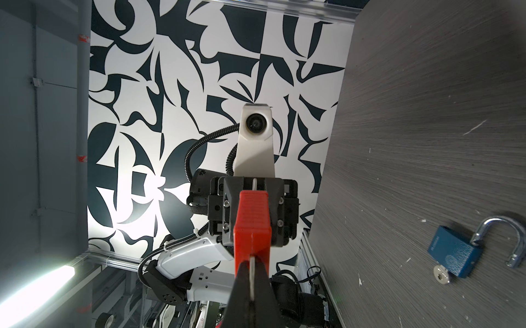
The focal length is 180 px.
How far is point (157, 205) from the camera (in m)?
0.78
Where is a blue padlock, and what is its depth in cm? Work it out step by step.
Position in the image: (452, 249)
Endpoints: (444, 266), (463, 236)
Span in the image = sqrt((463 - 444)^2 + (266 - 236)^2) = 36 px
Physical span: about 3.6 cm
Distance from the camera = focal length * physical span / span in the image = 180 * 3.6 / 36 = 18.0 cm
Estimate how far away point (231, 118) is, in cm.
70.8
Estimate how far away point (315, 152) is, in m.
0.71
